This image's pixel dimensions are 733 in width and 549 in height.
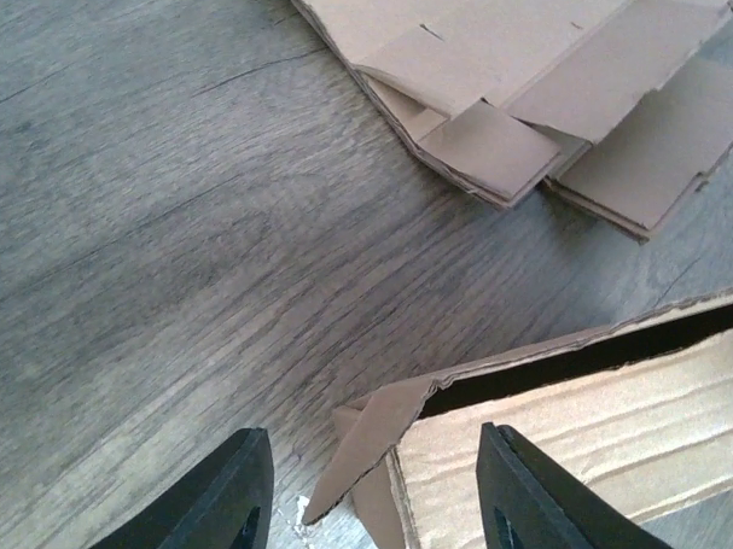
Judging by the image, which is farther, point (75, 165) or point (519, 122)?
point (519, 122)

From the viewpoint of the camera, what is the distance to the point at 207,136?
22.7 centimetres

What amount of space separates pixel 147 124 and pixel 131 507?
0.165 metres

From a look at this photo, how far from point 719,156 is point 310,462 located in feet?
0.949

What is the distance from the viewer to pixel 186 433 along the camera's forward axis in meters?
0.196

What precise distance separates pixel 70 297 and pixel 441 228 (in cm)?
17.6

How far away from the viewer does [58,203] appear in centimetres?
20.1

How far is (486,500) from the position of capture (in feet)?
0.282

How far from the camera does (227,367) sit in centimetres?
20.7

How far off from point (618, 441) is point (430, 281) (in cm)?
12.0

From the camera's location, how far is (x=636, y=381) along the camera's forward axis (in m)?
0.154

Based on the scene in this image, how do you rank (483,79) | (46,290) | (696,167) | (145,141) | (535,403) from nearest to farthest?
(535,403), (46,290), (145,141), (483,79), (696,167)

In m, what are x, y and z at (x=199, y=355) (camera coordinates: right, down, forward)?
(-0.072, 0.035, 0.204)

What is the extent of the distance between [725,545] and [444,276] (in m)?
0.230

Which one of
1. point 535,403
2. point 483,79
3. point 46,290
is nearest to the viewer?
point 535,403

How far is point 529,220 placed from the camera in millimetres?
274

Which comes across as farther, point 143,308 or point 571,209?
point 571,209

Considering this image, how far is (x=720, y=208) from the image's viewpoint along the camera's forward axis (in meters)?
0.329

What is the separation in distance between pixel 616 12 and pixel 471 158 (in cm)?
18.7

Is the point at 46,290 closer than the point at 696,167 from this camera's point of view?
Yes

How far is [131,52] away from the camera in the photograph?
22.5 centimetres

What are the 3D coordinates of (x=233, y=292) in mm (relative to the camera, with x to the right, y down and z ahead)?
(-60, 8, 215)

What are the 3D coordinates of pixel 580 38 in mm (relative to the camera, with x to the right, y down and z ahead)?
(140, -155, 308)
